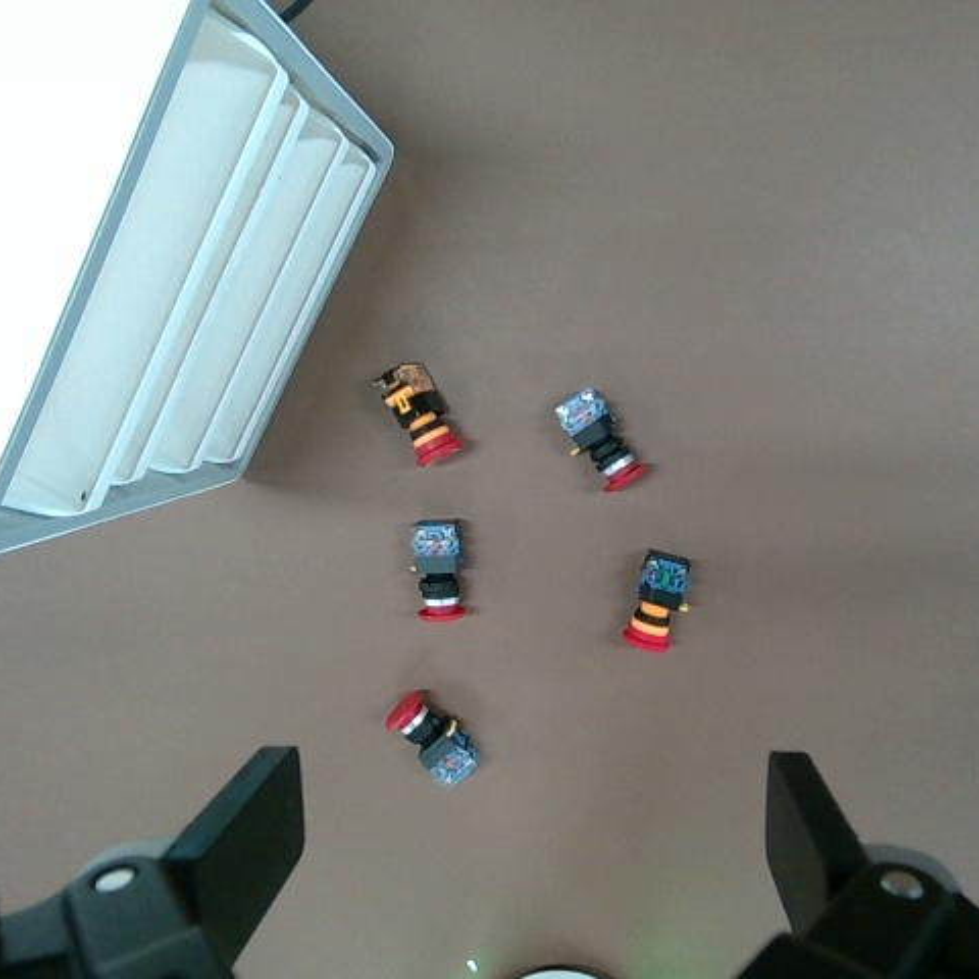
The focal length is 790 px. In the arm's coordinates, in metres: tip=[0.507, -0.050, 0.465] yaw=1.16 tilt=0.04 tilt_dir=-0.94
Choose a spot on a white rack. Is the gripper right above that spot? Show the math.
White rack: at (151, 308)
Spot straight below the gripper: (583, 502)
Gap right in the picture ≈ -0.204 m
Gap up in the picture ≈ 0.131 m
Picture right, in the arm's axes = (cos(yaw), sin(yaw)) = (cos(1.16), sin(1.16)) = (0.399, 0.917)
Picture up, in the arm's axes = (-sin(yaw), cos(yaw)) = (-0.917, 0.399)
Move = gap right × picture right + gap up × picture up = -0.204 × (0.399, 0.917) + 0.131 × (-0.917, 0.399) = (-0.202, -0.135) m
Target = tip + move = (0.507, -0.050) + (-0.202, -0.135) = (0.305, -0.185) m
Distance to move = √((-0.202)² + (-0.135)²) = 0.243 m
Lined up (within 0.02 m)? 0.243 ≥ 0.02, so no
